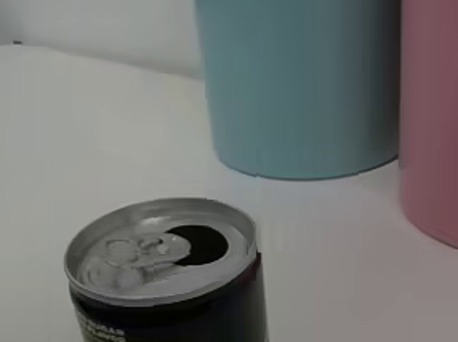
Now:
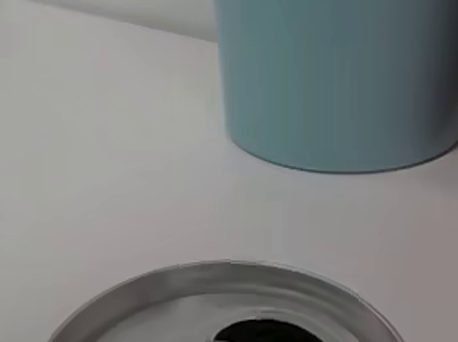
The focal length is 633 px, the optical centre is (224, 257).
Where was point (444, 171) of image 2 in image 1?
[384, 177]
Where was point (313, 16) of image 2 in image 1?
[271, 57]
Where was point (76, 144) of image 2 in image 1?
[90, 164]
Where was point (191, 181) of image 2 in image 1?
[182, 189]
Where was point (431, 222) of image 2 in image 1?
[367, 214]
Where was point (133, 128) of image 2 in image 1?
[137, 151]
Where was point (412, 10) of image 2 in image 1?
[347, 51]
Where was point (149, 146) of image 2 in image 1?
[150, 164]
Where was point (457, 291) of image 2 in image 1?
[378, 260]
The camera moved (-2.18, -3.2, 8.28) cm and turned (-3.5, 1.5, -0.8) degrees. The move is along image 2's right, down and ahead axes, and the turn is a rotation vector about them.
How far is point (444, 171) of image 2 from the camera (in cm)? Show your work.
Same point in image 1: (384, 177)
Lens distortion: small
Without the rotation = (384, 177) rotated by (3.5, -1.5, 0.8) degrees = (369, 140)
Disparity in x = 369 - 444 = -75 px
Pixels from centre = 369 - 224 = 145 px
Depth = (focal length * move right - pixels from centre * move ahead) / disparity = (633 * (-2.18) - 145 * 8.28) / (-75) = (-1379.94 - 1200.6) / (-75) = -2580.54 / (-75) = 34.4 cm
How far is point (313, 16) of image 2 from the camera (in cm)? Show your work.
Same point in image 1: (271, 57)
Lens distortion: small
Without the rotation = (271, 57) rotated by (3.5, -1.5, 0.8) degrees = (258, 15)
Disparity in x = 258 - 313 = -55 px
Pixels from centre = 258 - 224 = 34 px
Depth = (focal length * move right - pixels from centre * move ahead) / disparity = (633 * (-2.18) - 34 * 8.28) / (-55) = (-1379.94 - 281.52) / (-55) = -1661.46 / (-55) = 30.2 cm
